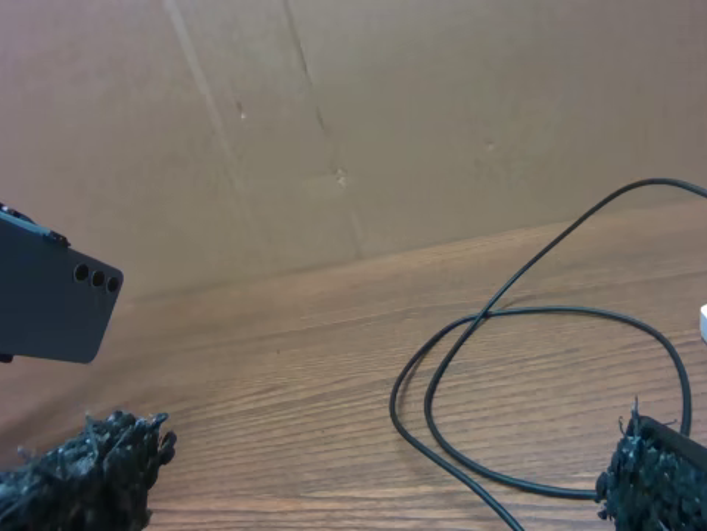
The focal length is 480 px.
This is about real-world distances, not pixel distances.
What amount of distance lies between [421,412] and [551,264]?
0.790 feet

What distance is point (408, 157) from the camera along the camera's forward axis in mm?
598

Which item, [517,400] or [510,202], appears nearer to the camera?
[517,400]

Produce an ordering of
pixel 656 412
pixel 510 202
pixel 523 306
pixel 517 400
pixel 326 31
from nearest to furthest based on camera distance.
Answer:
pixel 656 412 → pixel 517 400 → pixel 523 306 → pixel 326 31 → pixel 510 202

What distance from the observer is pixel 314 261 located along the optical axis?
2.271ft

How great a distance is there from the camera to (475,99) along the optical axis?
0.551 m

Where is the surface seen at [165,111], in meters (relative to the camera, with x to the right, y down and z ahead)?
(-0.242, -0.200, 0.636)

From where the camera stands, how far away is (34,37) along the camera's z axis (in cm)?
62.6

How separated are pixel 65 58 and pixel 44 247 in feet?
1.362

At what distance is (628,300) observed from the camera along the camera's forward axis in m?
0.410

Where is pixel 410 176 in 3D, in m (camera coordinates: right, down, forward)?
(0.074, -0.114, 0.608)

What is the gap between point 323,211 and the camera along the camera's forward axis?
0.654m

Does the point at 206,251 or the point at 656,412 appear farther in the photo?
the point at 206,251

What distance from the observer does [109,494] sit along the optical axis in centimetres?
8.4

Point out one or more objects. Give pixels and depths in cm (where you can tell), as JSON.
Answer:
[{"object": "cable", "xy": [601, 311]}, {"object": "cardboard wall", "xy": [410, 118], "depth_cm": 57.7}]

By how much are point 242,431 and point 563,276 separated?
1.122ft

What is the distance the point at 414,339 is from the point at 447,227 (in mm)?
219

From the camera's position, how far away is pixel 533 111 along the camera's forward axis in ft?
1.779
